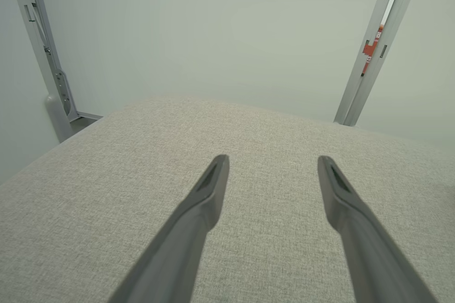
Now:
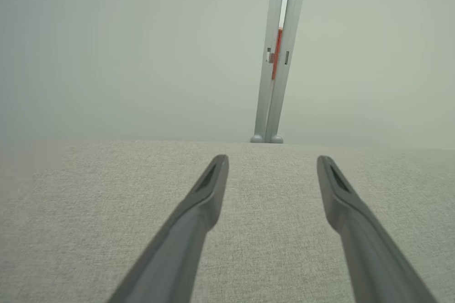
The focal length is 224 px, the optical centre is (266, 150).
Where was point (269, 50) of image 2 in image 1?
[367, 42]
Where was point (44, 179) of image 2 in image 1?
[196, 120]
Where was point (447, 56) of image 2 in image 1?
out of view
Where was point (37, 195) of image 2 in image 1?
[195, 130]
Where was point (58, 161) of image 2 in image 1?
[201, 110]
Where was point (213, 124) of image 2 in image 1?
[297, 106]
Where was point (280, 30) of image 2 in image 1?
[381, 26]
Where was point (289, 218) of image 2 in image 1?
[383, 185]
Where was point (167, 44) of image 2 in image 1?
[275, 29]
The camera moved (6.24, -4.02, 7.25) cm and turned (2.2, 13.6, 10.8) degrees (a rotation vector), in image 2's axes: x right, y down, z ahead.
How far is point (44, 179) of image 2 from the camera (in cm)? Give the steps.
Same point in image 1: (196, 120)
Lens distortion: too large to triangulate
Depth: about 25.2 cm
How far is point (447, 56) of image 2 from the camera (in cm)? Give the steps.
Same point in image 1: out of view, so can't triangulate
Depth: about 71.6 cm
